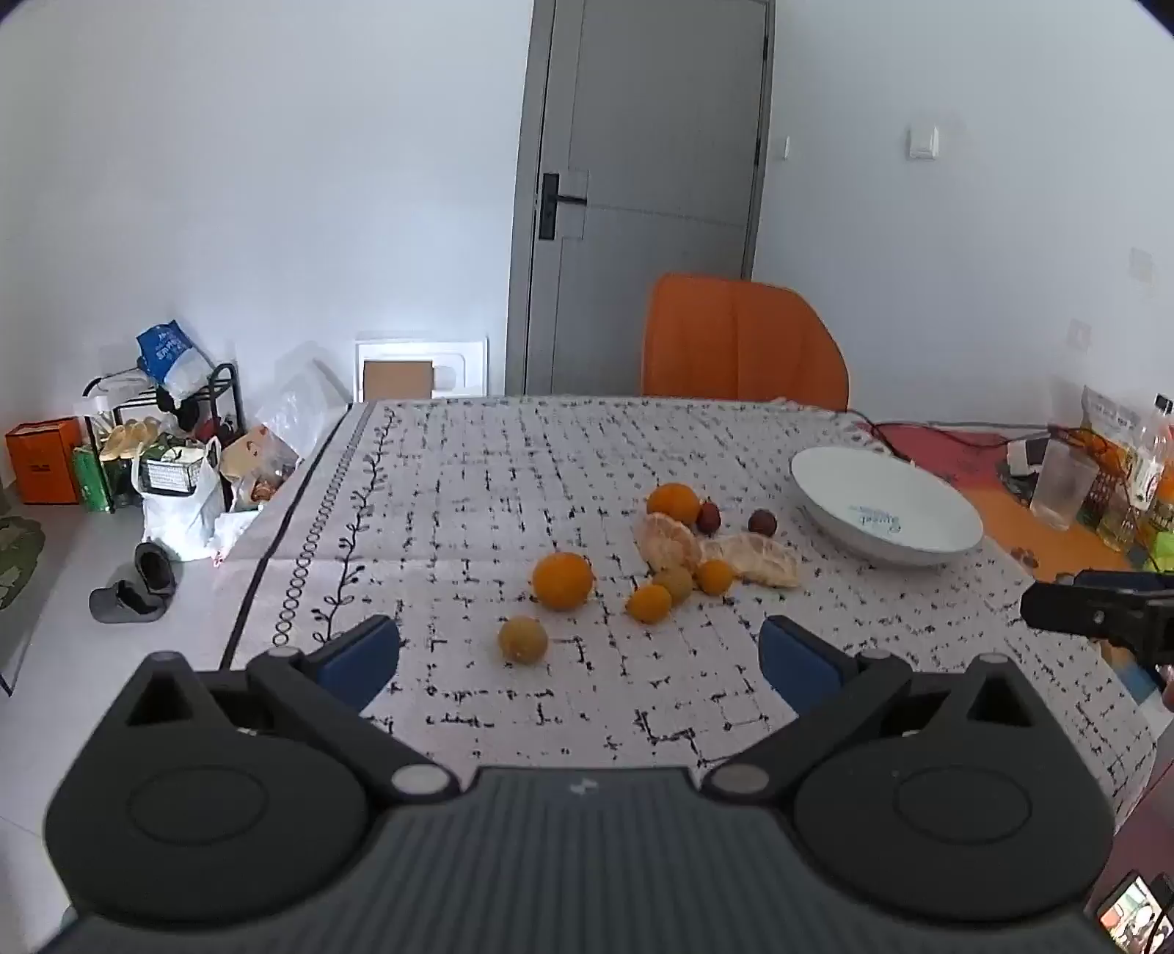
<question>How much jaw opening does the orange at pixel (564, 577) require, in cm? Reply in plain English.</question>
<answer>The true width of the orange at pixel (564, 577) is 3.9 centimetres.</answer>
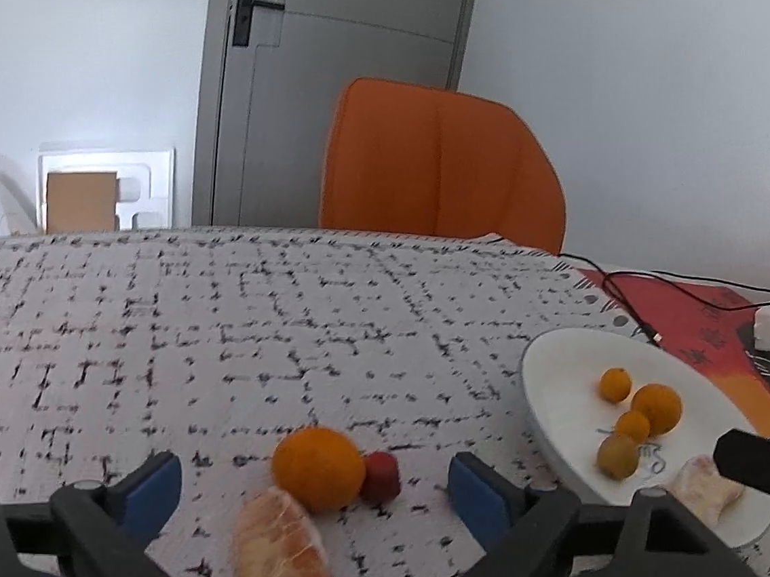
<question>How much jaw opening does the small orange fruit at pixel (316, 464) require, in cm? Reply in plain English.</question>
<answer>The true width of the small orange fruit at pixel (316, 464) is 4.1 centimetres.</answer>
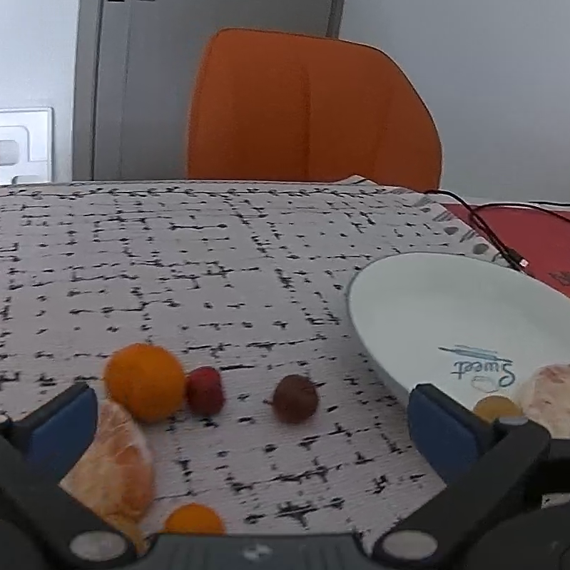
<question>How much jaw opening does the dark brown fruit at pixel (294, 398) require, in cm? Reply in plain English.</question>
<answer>The true width of the dark brown fruit at pixel (294, 398) is 2.4 centimetres.</answer>
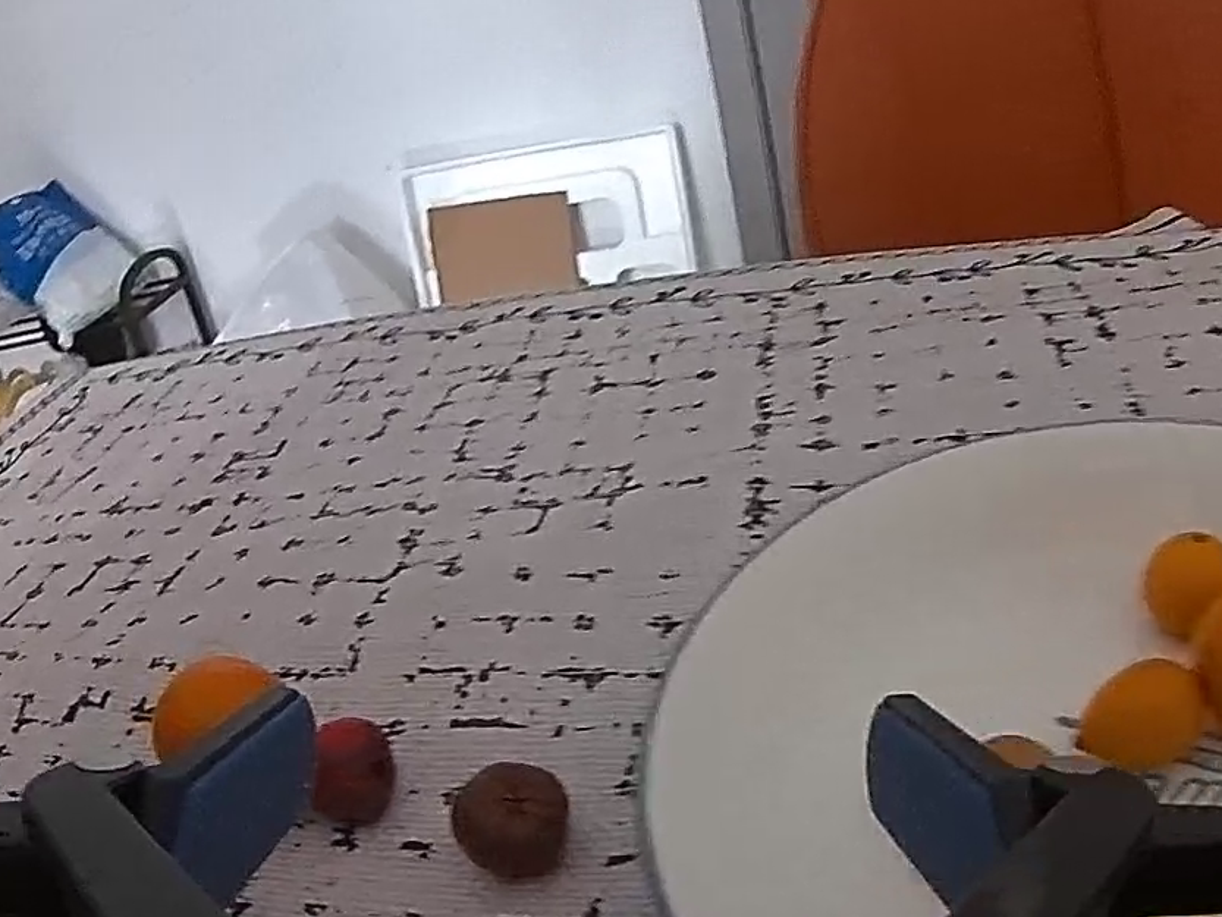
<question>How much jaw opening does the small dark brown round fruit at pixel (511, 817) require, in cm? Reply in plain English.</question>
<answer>The true width of the small dark brown round fruit at pixel (511, 817) is 2.5 centimetres.</answer>
